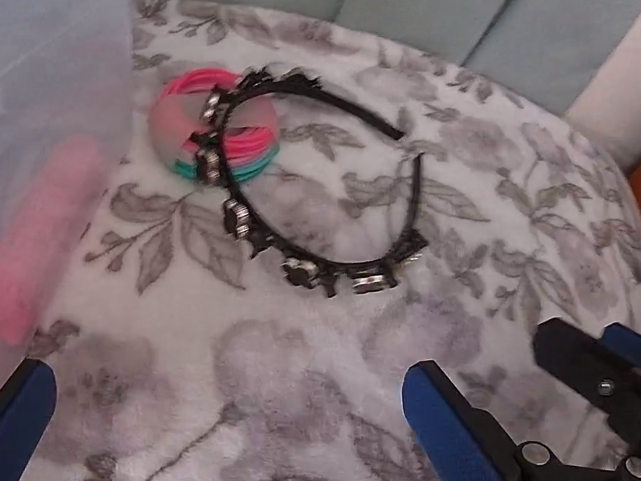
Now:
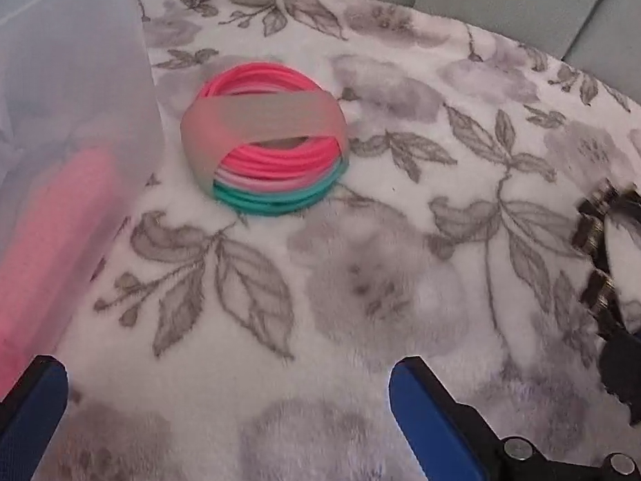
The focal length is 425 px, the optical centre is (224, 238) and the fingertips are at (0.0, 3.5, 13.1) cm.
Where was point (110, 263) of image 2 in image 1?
[95, 224]
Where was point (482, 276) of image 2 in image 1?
[385, 230]
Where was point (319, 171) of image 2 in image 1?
[258, 152]
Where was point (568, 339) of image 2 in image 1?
[458, 277]
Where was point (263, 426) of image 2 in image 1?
[228, 341]
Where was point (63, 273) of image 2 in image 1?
[60, 234]
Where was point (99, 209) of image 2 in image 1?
[86, 184]
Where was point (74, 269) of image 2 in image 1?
[67, 230]
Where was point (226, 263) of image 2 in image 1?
[189, 222]
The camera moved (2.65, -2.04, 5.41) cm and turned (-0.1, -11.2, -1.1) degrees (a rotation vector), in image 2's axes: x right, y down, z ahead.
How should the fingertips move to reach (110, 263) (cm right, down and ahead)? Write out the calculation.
Same point in image 1: (95, 224)
Lens distortion: small
Corrected for the turn = (95, 224) rotated by (0.1, 11.2, 1.1) degrees = (182, 222)
Disparity in x = 182 - 110 = 72 px
Pixels from centre = 182 - 224 = -42 px
Depth = (focal length × move right - pixels from centre × move ahead) / disparity = (425 × 2.65 - (-42) × 5.41) / 72 = (1126.25 - (-227.22)) / 72 = 1353.47 / 72 = 18.8 cm
Right of the camera ≈ -5.2 cm
Down from the camera ≈ 1.2 cm
Offset = (right, down, depth) - fingertips = (-5.2, 1.2, 18.8) - (0.0, 3.5, 13.1) = (-5.2, -2.3, 5.7) cm
Between the fingers? no
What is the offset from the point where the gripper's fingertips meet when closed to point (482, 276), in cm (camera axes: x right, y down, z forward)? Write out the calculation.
Same point in image 1: (385, 230)
Lens distortion: too large to triangulate
Depth by eye ≈ 16.8 cm
Right of the camera ≈ 11.8 cm
Down from the camera ≈ 1.8 cm
Offset = (right, down, depth) - fingertips = (11.8, 1.8, 16.8) - (0.0, 3.5, 13.1) = (11.8, -1.7, 3.7) cm
Between the fingers? no
